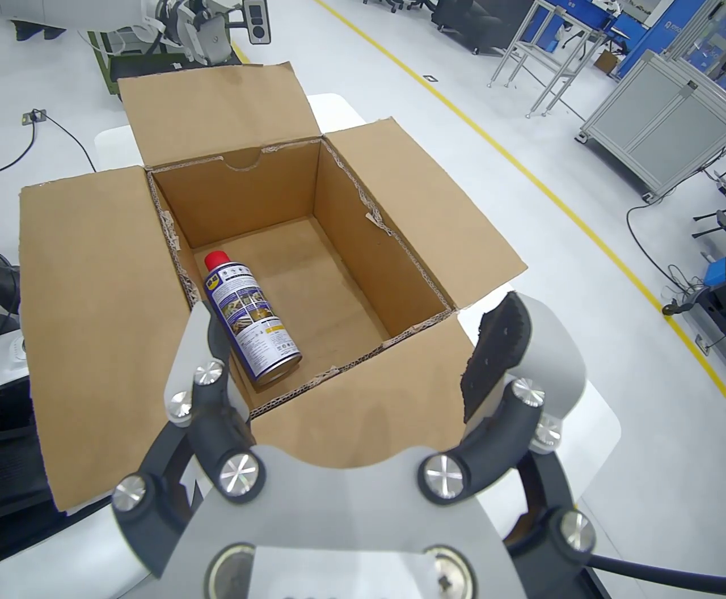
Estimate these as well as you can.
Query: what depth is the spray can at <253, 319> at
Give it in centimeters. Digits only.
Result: 33.0
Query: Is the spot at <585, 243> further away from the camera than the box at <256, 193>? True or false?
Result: True
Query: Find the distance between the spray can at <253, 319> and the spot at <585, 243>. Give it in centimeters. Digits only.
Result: 224.6
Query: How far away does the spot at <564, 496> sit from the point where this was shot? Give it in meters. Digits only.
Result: 0.063
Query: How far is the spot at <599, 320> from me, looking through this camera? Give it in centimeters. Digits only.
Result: 142.3
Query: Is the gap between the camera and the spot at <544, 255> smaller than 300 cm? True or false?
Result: True
